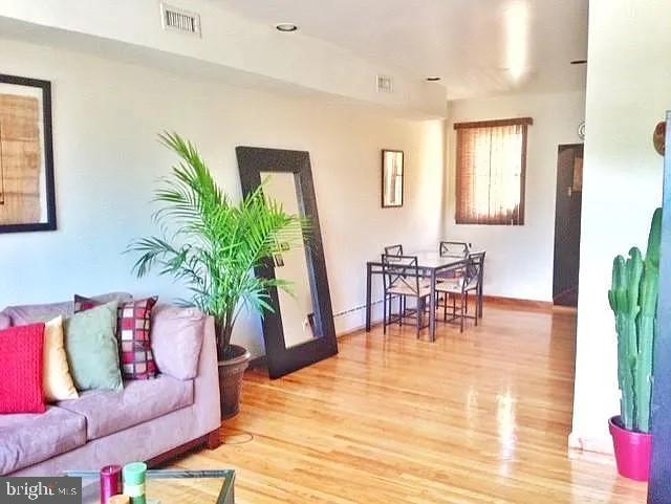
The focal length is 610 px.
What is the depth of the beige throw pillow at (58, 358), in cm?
274.6
